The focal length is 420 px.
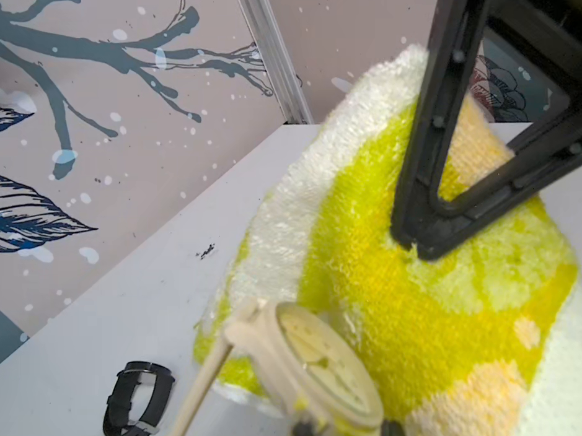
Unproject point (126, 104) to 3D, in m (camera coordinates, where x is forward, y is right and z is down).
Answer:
(0.692, -0.240, -0.163)

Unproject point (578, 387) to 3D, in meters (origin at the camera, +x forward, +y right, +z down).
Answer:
(0.089, 0.068, 0.038)

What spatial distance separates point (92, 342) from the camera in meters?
0.540

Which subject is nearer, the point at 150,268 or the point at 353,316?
the point at 353,316

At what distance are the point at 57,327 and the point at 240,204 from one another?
26.7 cm

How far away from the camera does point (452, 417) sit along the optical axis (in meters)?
0.092

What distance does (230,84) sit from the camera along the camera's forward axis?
81.4cm

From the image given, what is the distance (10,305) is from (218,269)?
0.270 meters

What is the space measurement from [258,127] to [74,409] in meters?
0.550

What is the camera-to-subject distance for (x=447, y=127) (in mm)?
98

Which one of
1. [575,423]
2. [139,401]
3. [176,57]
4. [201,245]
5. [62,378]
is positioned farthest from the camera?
[176,57]

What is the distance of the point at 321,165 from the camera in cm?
11.4

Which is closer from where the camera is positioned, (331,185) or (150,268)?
(331,185)

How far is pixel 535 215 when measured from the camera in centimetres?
10.3

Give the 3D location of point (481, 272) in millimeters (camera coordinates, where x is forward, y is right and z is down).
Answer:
(104, 51, 14)

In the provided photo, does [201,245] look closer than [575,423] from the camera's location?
No

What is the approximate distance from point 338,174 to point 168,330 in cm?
43.5

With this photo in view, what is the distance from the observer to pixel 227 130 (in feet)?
2.687

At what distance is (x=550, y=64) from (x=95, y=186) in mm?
666

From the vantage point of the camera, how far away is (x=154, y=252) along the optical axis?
2.129 feet

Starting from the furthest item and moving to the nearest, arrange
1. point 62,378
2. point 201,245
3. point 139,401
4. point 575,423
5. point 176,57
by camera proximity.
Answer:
point 176,57 → point 201,245 → point 62,378 → point 139,401 → point 575,423

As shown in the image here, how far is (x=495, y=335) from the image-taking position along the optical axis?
96 millimetres

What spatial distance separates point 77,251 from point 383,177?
642 mm
